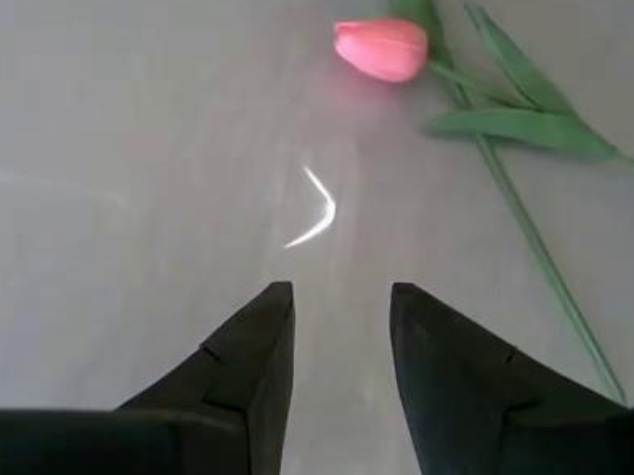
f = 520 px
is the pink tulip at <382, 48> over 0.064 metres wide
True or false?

False

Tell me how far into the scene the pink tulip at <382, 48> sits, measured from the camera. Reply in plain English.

I'd say 0.254 metres.

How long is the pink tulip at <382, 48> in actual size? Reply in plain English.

0.045 metres end to end.

